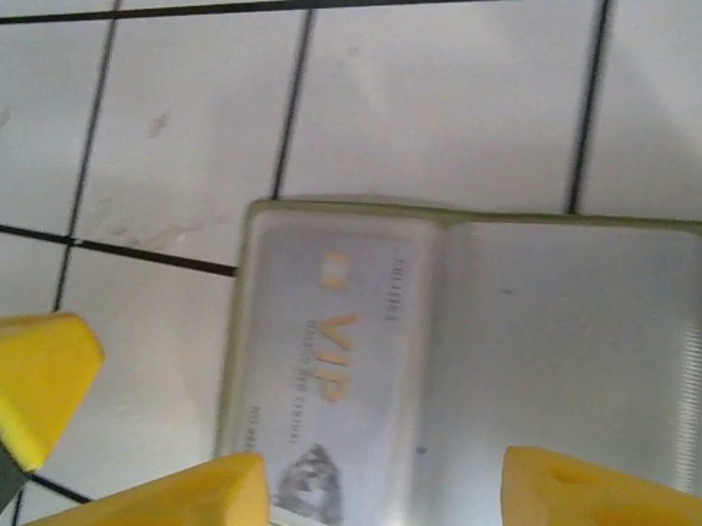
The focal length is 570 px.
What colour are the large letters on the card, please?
The large letters are a golden orange.
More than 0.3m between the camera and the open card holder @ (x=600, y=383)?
no
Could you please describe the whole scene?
An open card holder with clear pockets lies on a white tiled surface with dark grout lines. A pale card marked "VIP" sits in the left pocket, while the right side looks empty. Yellow gripper parts reach in from the left and bottom edges of the photo.
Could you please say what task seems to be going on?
Possibly handling a card holder with a gripper.
